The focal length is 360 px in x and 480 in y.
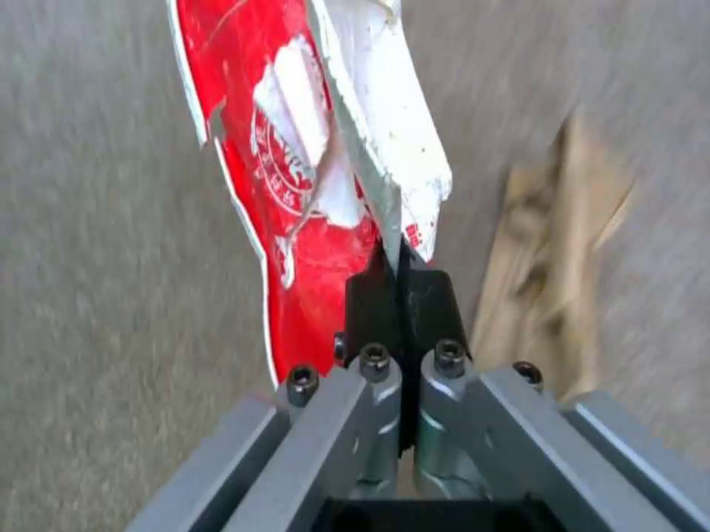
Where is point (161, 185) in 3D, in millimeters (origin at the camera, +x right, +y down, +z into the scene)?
(-118, -38, 218)

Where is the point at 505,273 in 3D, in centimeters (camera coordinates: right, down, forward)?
(9.2, 0.2, 22.2)

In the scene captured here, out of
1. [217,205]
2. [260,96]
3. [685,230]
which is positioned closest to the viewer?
[260,96]

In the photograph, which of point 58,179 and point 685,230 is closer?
point 58,179

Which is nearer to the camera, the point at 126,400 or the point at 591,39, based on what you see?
the point at 126,400

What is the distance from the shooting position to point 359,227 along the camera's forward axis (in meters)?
0.13

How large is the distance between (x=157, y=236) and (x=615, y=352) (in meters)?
0.30

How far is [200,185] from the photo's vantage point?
22.2 cm

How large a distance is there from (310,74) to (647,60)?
34.2 cm

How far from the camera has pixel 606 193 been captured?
0.22 m

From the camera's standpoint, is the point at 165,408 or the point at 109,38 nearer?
the point at 165,408

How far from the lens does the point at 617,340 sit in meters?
0.24

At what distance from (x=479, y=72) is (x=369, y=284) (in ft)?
0.72

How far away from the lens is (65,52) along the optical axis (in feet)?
0.76

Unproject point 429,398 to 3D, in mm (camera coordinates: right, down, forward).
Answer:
(19, 25, 92)

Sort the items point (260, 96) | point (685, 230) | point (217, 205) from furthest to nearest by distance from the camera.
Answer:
point (685, 230) > point (217, 205) > point (260, 96)

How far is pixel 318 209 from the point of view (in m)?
0.13

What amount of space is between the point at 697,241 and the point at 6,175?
0.47 metres

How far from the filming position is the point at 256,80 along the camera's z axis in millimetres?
126

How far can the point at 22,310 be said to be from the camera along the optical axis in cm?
19.0

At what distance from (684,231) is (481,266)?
17.2 centimetres

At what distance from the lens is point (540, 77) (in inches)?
11.34

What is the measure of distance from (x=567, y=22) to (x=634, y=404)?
239 millimetres
